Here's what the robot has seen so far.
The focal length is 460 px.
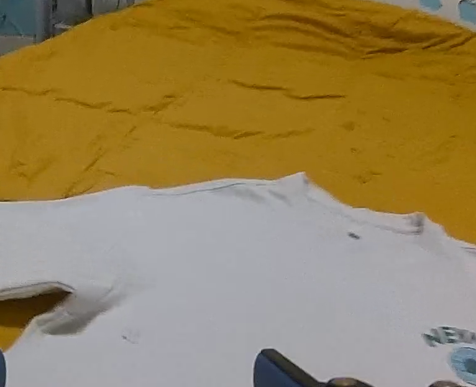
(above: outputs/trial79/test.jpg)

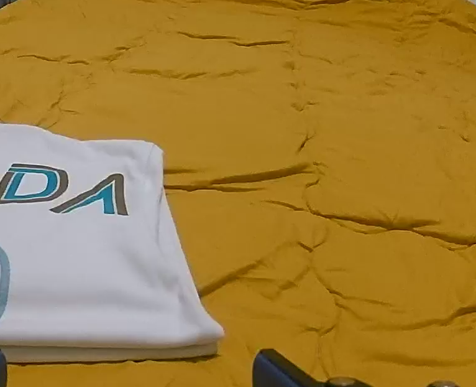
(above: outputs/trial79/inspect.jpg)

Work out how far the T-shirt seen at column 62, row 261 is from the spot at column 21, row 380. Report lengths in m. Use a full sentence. The real-world distance between the T-shirt seen at column 62, row 261 and the spot at column 21, row 380 is approximately 0.102 metres.
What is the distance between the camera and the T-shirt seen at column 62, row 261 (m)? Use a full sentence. The range from the camera to the T-shirt seen at column 62, row 261 is 0.328 metres.
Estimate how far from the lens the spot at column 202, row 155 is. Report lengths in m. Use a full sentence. The spot at column 202, row 155 lies at roughly 0.571 metres from the camera.
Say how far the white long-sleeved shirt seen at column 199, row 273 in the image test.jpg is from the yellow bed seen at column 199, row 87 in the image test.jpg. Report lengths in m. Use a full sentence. The 3D distance between the white long-sleeved shirt seen at column 199, row 273 in the image test.jpg and the yellow bed seen at column 199, row 87 in the image test.jpg comes to 0.640 metres.
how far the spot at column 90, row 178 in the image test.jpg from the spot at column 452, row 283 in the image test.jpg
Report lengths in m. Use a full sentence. Taking depth into account, the spot at column 90, row 178 in the image test.jpg and the spot at column 452, row 283 in the image test.jpg are 0.450 metres apart.
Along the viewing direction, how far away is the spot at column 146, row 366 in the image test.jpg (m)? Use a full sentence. The camera sees the spot at column 146, row 366 in the image test.jpg at a depth of 0.322 metres.
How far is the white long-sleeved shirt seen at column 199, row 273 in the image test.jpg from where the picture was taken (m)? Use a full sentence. The white long-sleeved shirt seen at column 199, row 273 in the image test.jpg lies at roughly 0.428 metres from the camera.
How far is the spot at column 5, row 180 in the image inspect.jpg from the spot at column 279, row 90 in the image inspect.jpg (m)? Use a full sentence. The vector from the spot at column 5, row 180 in the image inspect.jpg to the spot at column 279, row 90 in the image inspect.jpg has a length of 0.512 metres.
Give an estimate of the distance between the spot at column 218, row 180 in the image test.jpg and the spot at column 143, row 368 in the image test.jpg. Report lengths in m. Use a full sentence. The vector from the spot at column 218, row 180 in the image test.jpg to the spot at column 143, row 368 in the image test.jpg has a length of 0.292 metres.
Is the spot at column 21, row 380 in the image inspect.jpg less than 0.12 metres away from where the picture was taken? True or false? False.
